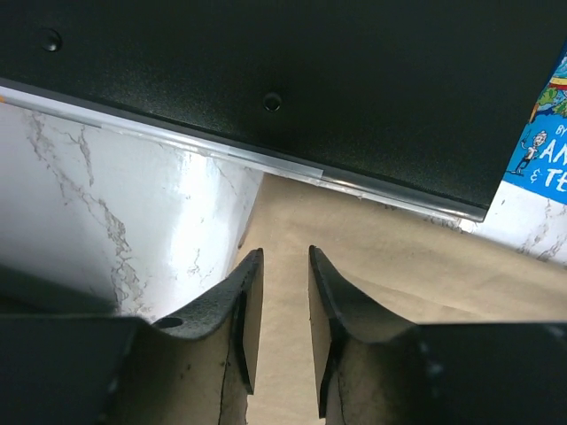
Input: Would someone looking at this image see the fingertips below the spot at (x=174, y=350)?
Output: no
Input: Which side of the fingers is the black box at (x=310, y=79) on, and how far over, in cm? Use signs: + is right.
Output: 1.1
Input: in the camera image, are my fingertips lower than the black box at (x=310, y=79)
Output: yes
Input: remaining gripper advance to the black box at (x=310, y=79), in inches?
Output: 2.1
